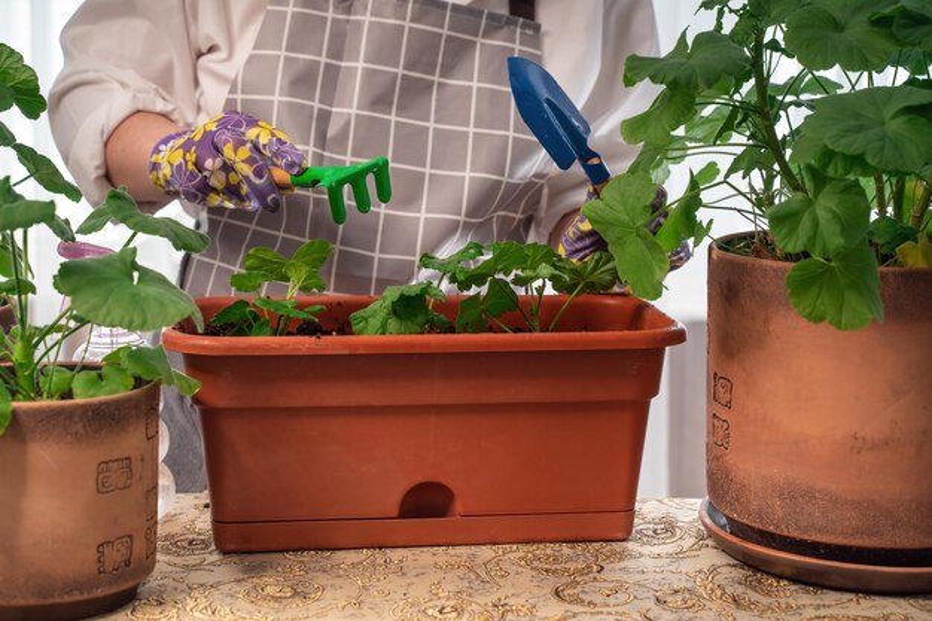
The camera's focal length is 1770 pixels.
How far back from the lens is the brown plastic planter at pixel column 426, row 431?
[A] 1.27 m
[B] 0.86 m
A
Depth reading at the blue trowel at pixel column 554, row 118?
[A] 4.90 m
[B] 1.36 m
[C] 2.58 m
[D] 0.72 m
B
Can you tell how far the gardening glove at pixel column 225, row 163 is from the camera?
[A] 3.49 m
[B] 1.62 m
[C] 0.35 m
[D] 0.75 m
B
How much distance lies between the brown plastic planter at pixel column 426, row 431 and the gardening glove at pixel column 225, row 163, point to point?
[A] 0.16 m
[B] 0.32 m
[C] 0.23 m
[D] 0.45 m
D
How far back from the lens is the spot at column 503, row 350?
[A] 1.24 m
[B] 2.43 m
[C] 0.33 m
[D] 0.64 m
A
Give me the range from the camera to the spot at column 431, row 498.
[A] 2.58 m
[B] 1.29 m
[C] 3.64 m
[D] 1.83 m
B
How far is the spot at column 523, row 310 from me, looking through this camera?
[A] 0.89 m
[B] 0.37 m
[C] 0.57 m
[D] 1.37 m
D
